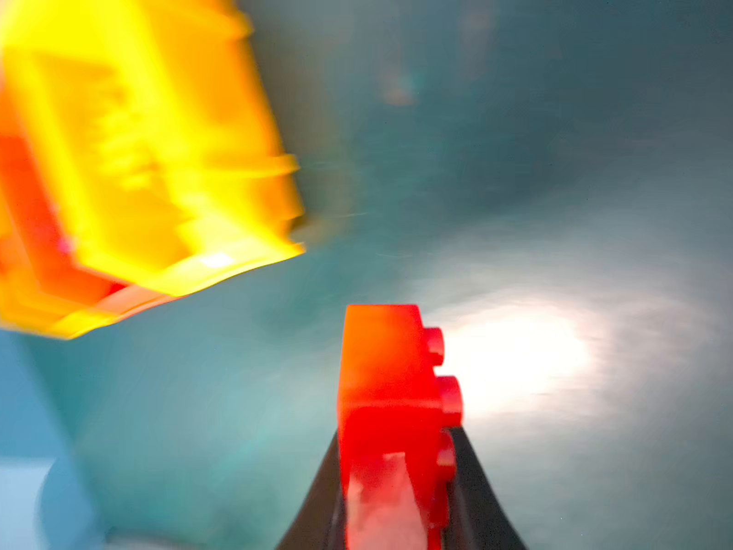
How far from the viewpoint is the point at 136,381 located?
40.2cm

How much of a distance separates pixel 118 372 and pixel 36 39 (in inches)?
13.98

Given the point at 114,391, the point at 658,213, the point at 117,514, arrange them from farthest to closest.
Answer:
the point at 117,514 > the point at 114,391 > the point at 658,213

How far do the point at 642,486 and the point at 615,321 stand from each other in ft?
0.287

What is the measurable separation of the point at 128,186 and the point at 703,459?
14.34 inches

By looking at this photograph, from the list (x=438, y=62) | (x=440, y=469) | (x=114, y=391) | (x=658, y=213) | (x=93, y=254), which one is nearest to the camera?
(x=440, y=469)

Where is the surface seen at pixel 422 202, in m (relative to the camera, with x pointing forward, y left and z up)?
(0.175, -0.033, 0.040)

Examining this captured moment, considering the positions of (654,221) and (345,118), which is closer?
(654,221)

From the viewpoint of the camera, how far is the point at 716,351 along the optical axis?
0.426 ft

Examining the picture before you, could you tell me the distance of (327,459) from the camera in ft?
0.253

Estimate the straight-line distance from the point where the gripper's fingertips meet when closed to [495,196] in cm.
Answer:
12.0

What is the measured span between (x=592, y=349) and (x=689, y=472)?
7.1cm

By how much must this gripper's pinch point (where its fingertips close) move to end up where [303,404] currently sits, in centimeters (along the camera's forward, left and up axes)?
(17.1, 5.6, -5.5)

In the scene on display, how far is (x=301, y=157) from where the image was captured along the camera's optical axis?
20.6 centimetres

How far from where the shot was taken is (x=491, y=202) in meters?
0.158

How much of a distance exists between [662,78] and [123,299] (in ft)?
1.249

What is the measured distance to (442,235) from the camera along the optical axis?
175 mm

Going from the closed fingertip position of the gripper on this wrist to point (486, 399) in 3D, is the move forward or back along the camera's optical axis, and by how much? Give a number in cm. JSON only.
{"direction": "forward", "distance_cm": 9.1}

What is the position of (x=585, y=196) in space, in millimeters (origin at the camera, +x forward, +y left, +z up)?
(137, -103, 35)

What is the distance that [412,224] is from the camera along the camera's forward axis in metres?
0.181

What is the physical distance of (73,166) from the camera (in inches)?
7.93

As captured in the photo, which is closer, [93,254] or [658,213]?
[658,213]

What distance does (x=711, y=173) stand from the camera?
11.5 cm

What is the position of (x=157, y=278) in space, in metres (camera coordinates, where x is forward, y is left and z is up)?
(0.230, 0.148, -0.001)

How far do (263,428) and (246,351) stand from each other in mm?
74

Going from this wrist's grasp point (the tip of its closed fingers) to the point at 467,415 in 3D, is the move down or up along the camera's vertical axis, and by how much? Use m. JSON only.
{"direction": "down", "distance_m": 0.038}
